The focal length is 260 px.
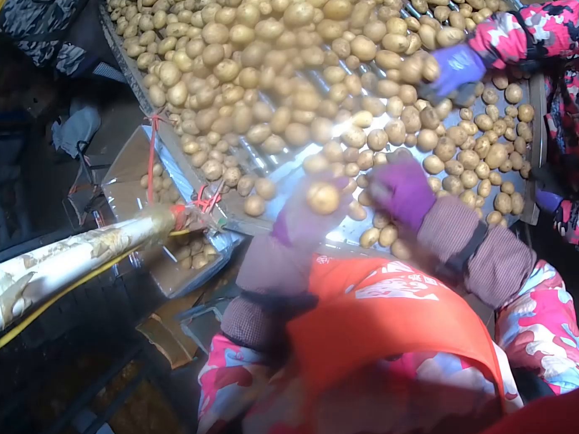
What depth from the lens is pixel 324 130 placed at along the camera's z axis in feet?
1.576

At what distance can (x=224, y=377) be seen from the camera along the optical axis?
287 mm

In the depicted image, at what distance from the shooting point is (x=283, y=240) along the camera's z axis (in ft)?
1.244

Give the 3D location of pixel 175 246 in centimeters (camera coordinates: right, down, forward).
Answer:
(-33.4, 8.3, 69.6)

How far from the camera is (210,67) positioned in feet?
1.442

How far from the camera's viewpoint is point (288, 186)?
543 millimetres

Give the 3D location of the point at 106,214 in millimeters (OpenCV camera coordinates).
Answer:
(-712, -21, 815)

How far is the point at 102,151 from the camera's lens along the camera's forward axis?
1376 millimetres

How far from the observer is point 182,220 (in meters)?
0.414

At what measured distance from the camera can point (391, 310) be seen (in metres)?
0.191

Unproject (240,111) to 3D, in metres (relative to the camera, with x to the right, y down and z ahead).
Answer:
(-0.103, -0.221, 0.499)

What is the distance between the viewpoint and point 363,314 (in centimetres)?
18.9
